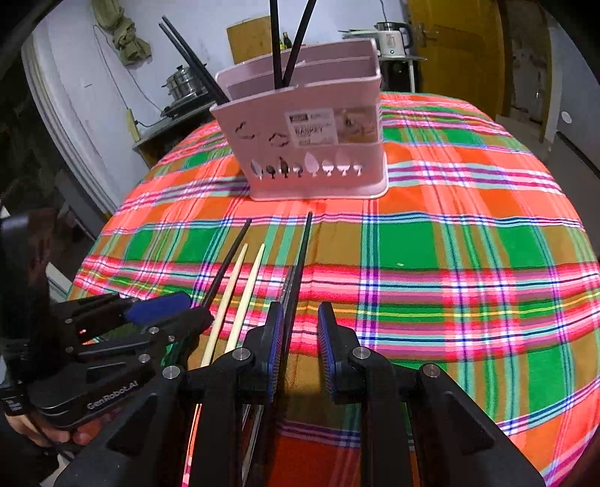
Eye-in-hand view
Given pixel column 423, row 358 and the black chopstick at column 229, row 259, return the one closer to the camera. Pixel column 423, row 358.
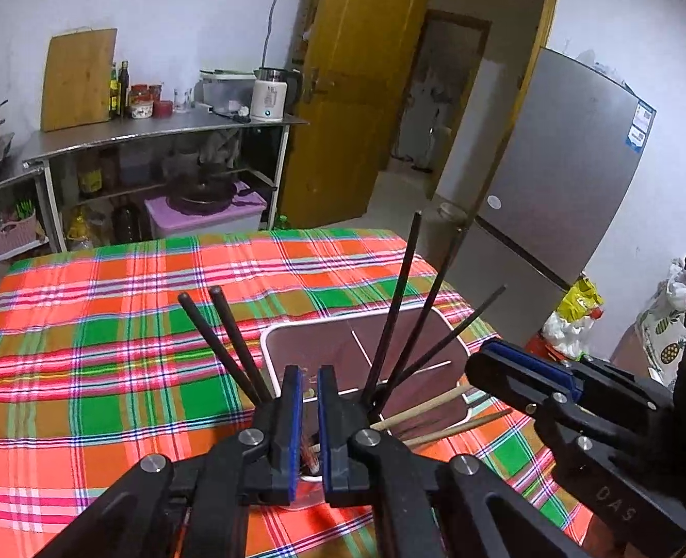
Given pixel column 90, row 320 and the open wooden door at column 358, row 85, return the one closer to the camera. Pixel column 90, row 320.
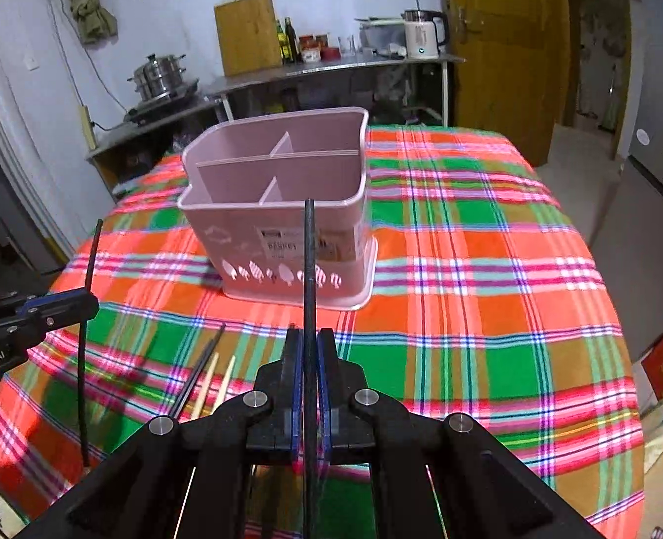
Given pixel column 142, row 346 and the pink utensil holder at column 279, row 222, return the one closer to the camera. The pink utensil holder at column 279, row 222.
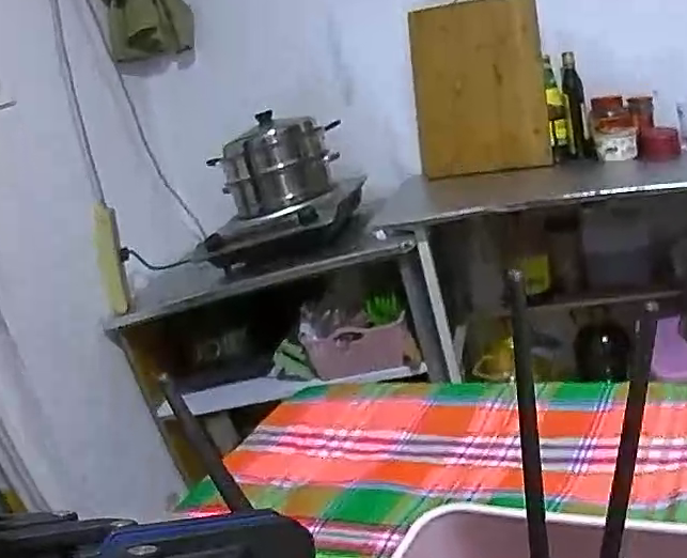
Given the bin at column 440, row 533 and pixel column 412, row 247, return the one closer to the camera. The bin at column 440, row 533.
